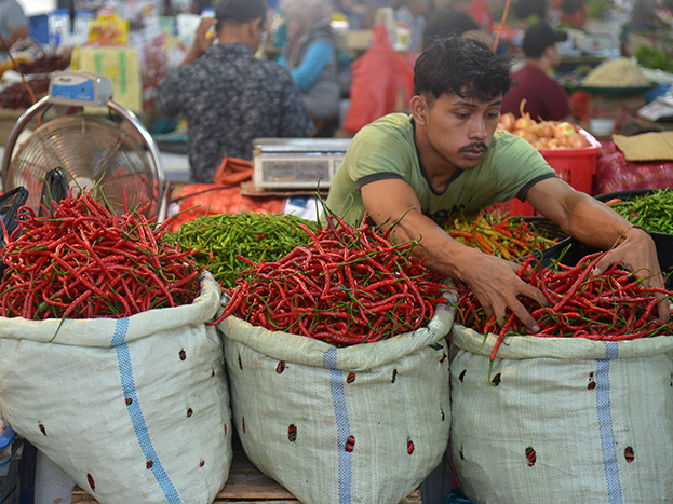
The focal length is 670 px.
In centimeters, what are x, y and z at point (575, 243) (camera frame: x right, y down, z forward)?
(85, -3, 239)

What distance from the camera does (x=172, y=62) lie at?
21.7 ft

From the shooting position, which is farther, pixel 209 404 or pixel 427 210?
pixel 427 210

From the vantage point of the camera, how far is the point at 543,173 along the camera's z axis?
2507mm

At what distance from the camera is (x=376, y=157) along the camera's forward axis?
2.27 m

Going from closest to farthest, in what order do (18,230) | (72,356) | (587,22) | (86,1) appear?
(72,356)
(18,230)
(86,1)
(587,22)

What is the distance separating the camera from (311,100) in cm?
578

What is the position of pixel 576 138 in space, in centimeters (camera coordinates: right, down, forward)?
(127, -60, 353)

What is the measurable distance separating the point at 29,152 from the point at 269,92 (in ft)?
6.03

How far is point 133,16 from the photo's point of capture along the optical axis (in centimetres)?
643

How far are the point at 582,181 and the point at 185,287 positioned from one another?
7.59 feet

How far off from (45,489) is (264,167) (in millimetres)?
1900

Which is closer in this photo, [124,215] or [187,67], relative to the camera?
[124,215]

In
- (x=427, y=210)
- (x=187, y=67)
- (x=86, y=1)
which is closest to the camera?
(x=427, y=210)

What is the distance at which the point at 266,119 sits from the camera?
14.1ft

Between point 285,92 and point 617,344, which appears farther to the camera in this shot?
point 285,92

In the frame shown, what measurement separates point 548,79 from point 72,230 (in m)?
3.79

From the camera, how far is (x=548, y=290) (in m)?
1.81

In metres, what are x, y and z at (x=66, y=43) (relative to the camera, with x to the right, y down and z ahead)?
(-2.78, -2.14, 6.92)

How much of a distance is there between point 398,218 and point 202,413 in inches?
32.6

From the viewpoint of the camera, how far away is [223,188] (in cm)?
372

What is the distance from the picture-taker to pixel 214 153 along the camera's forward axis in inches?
173

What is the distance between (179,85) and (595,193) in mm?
2562
